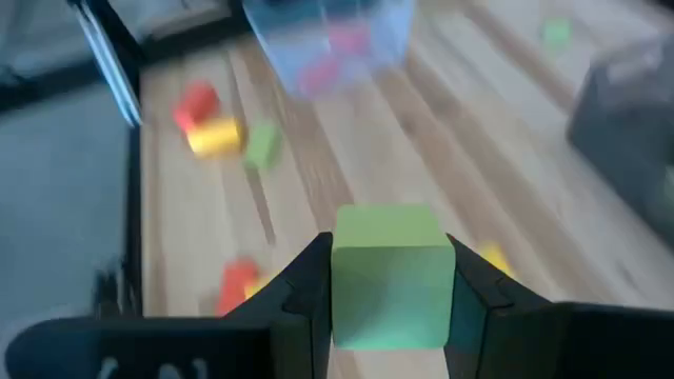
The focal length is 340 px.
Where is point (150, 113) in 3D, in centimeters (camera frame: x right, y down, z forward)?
(-27.3, -11.0, 48.2)

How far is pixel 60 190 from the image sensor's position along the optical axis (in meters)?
0.42

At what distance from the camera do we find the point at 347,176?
0.38m

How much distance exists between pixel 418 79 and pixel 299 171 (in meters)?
0.20

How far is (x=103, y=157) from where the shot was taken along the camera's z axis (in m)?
0.45

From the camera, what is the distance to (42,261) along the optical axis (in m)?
0.37

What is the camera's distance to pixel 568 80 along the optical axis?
41.0cm

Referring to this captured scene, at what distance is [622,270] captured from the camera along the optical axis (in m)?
0.29

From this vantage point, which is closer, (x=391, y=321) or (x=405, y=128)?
(x=391, y=321)

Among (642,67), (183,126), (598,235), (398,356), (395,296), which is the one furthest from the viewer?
(183,126)

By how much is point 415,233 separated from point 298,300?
37 mm

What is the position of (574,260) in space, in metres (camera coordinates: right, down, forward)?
(0.204, 0.061, 0.296)

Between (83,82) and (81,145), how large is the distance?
0.13 metres

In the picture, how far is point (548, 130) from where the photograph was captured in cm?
37.5

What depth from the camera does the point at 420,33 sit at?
1.627 ft

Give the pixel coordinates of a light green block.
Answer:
[390, 276]

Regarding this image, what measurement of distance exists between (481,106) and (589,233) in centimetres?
18.0

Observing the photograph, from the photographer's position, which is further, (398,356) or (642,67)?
(642,67)
